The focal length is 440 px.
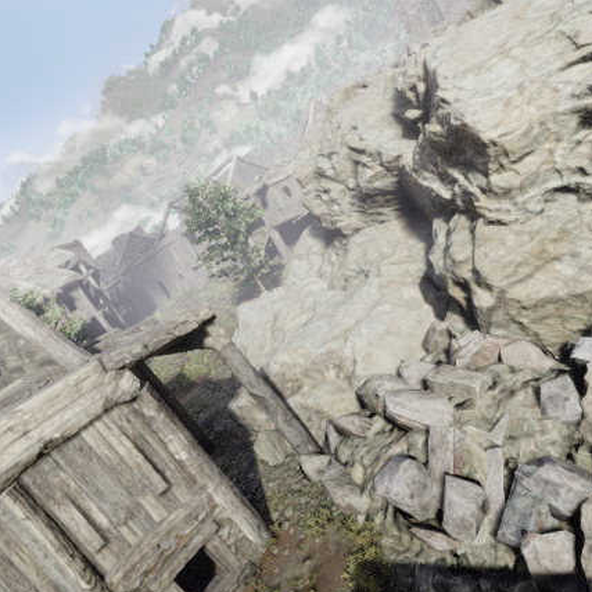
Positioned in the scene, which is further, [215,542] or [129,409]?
[215,542]

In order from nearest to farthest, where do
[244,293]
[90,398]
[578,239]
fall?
[90,398], [578,239], [244,293]

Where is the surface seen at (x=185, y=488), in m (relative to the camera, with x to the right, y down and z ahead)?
(-1.99, 3.39, 7.89)

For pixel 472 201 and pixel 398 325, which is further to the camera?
pixel 398 325

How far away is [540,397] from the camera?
7.29 m

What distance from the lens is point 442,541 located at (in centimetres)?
644

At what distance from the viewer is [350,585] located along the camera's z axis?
7011 millimetres

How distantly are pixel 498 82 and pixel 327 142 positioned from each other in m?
7.32

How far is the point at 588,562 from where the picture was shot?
5.44 metres

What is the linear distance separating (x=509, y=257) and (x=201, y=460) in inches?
263

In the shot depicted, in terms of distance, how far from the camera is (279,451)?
36.6 ft

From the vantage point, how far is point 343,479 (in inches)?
336

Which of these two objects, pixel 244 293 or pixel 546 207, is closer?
pixel 546 207

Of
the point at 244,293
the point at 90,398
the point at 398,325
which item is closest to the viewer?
the point at 90,398

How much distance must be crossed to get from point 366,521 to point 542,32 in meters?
9.33

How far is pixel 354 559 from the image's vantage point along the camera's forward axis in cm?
730

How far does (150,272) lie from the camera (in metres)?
46.4

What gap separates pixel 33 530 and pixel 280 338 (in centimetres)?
996

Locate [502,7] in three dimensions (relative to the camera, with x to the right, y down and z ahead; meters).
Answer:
(4.41, -6.23, 9.62)

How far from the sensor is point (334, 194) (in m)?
14.5

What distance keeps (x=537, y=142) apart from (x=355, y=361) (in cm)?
583

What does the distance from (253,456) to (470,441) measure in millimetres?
6550

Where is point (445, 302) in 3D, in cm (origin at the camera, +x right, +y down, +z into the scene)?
(356, 14, 1102)
